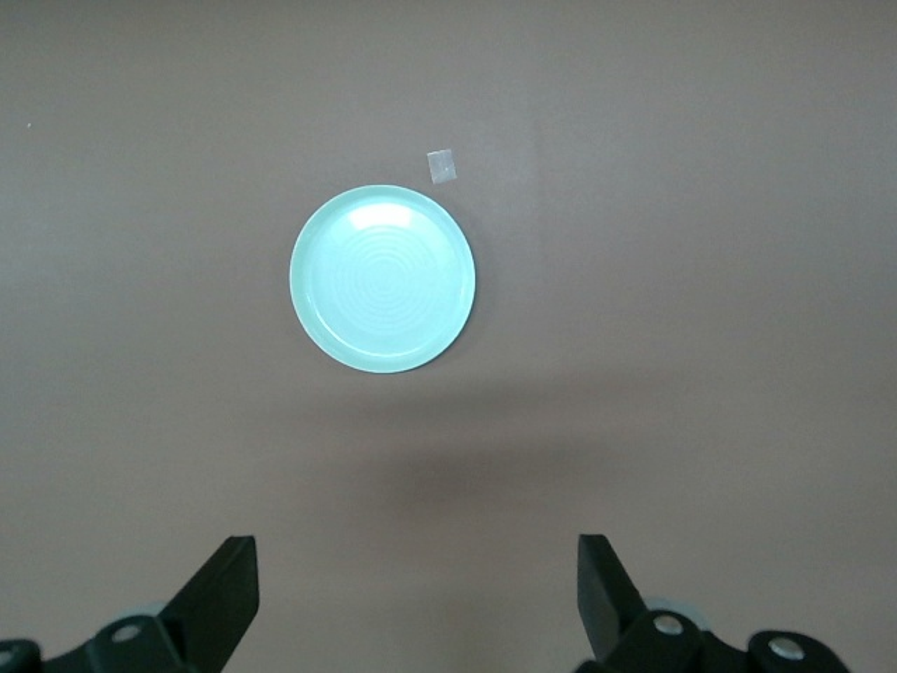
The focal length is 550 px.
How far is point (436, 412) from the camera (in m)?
0.56
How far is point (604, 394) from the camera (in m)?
0.55
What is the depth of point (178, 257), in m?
0.55
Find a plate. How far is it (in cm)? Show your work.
Location: (381, 265)
Endpoints: (381, 185), (381, 372)
Span in the image = 372 - 185 = 187 px
Physical span ~ 18.3 cm
Distance = focal length * physical span / span in the image = 550 * 18.3 / 187 = 53.8 cm
